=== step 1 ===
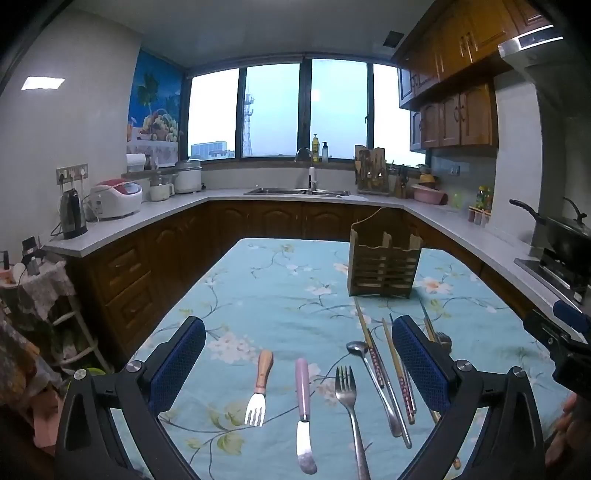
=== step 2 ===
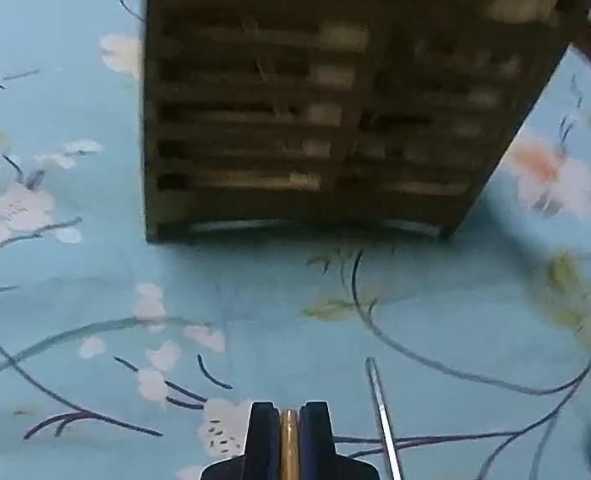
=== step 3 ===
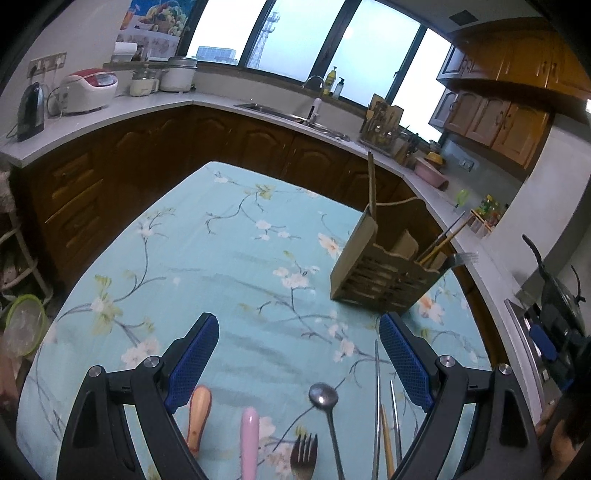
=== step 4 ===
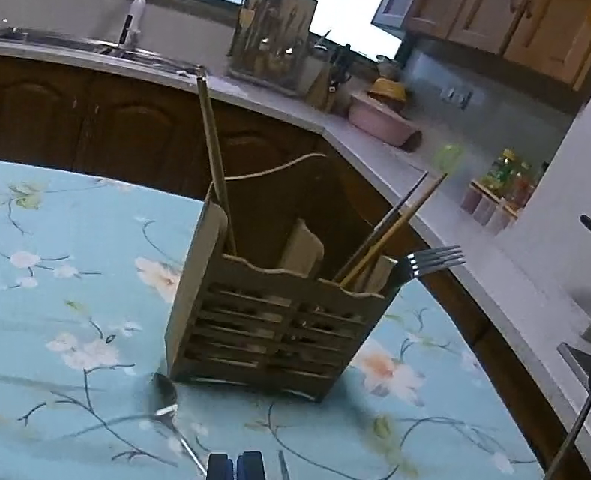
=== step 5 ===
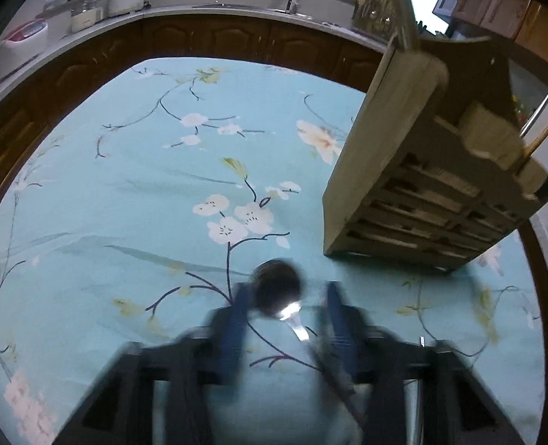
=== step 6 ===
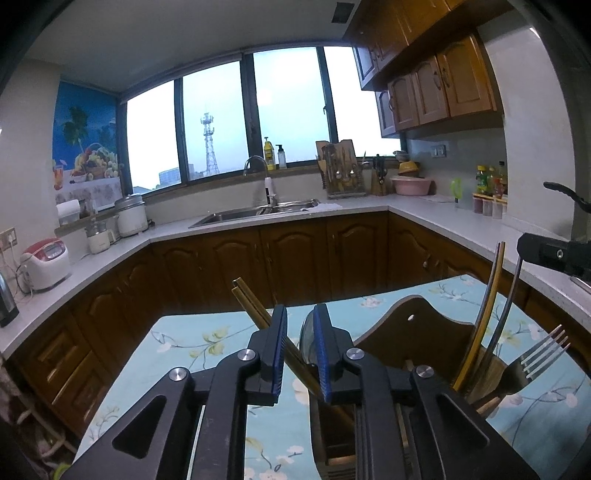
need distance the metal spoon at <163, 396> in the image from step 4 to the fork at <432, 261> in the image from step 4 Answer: About 22.4 cm
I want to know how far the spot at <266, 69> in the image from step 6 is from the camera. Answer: About 145.6 cm
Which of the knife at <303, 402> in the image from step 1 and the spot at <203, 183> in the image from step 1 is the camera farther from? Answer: The spot at <203, 183> in the image from step 1
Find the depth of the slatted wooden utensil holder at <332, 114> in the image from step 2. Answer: About 17.0 cm
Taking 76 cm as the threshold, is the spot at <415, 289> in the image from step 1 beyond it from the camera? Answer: No
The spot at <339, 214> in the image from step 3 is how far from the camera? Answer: About 56.6 cm
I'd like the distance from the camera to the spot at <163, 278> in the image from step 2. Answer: About 18.6 cm
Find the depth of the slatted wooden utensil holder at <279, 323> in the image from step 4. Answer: About 33.6 cm
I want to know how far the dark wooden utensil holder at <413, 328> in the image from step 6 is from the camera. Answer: About 16.2 cm
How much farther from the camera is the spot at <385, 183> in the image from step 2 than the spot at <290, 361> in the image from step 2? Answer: About 2.7 cm
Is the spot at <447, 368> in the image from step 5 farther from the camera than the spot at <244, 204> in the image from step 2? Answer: No
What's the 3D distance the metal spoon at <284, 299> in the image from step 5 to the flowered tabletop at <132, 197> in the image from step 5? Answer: About 13.1 cm
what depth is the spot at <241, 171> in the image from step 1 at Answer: About 199.9 cm
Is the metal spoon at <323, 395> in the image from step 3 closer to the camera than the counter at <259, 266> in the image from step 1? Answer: Yes
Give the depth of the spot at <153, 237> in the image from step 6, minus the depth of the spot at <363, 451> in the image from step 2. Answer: 101.4 cm
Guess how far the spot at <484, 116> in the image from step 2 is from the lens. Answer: About 18.3 cm
